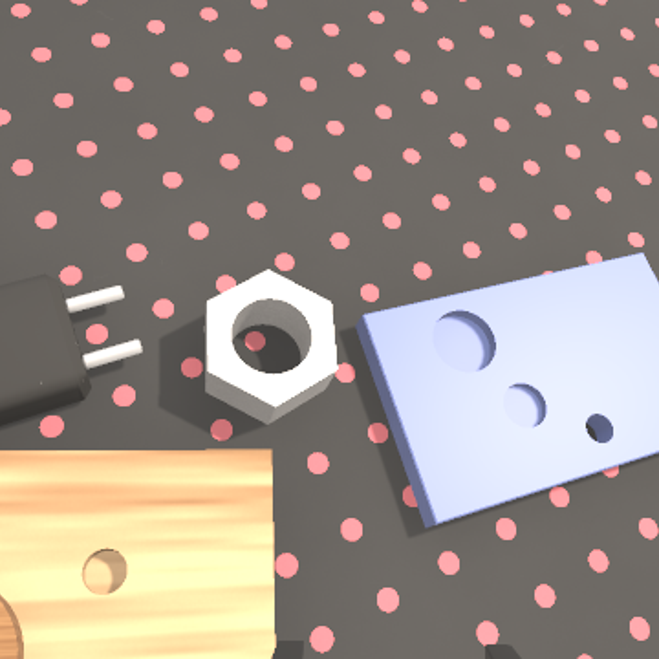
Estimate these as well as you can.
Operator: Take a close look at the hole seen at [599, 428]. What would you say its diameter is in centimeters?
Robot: About 1.0 cm.
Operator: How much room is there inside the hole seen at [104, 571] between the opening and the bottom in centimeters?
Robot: About 0.5 cm.
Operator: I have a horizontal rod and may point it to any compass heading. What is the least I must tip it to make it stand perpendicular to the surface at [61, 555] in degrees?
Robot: About 90°.
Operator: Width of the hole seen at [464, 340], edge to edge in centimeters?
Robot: About 2.2 cm.
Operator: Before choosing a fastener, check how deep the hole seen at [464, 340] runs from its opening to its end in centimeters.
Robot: About 0.5 cm.
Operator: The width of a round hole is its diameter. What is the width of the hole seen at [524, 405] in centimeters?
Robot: About 1.5 cm.
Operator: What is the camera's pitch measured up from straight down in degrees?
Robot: About 25°.
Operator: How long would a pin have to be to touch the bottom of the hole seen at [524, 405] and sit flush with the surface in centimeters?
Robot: About 0.3 cm.
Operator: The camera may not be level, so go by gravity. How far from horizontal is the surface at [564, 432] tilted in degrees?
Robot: About 0°.
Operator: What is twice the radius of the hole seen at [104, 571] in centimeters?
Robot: About 1.0 cm.
